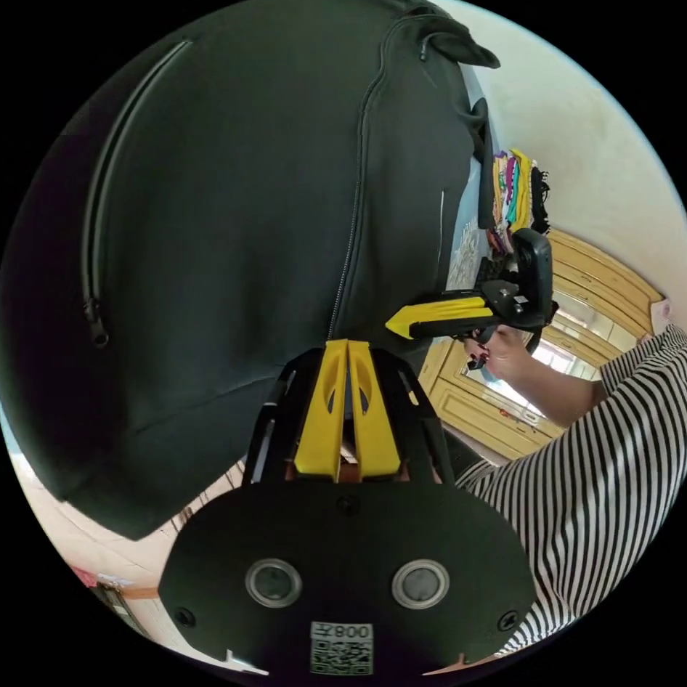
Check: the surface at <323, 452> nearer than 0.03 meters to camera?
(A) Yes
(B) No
B
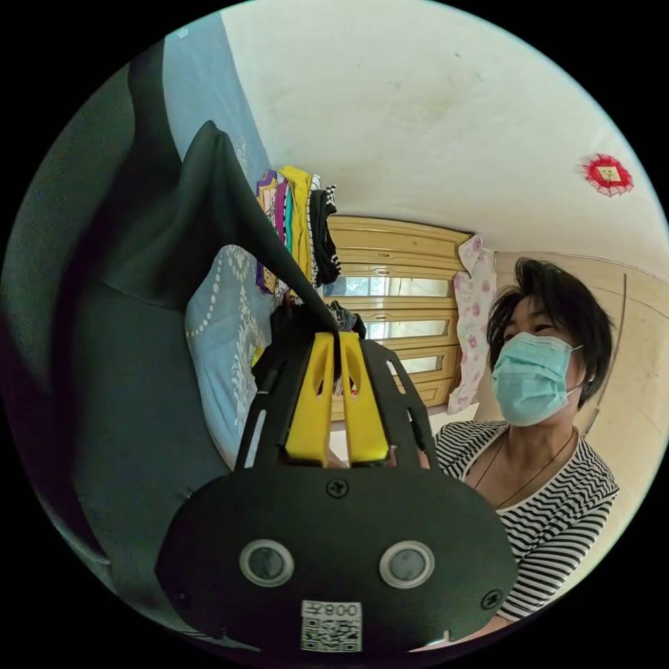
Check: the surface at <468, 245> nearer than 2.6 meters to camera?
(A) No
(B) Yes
B
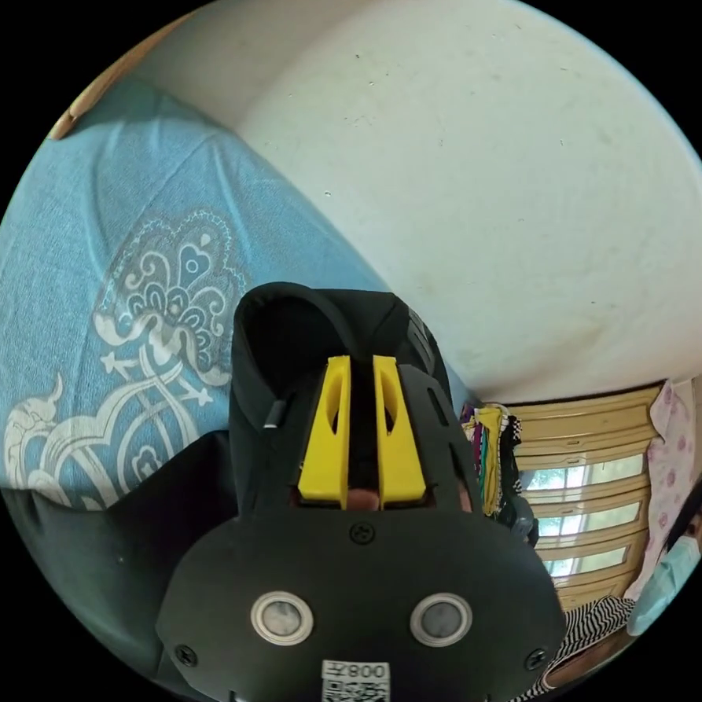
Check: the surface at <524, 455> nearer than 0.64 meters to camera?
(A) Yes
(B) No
B
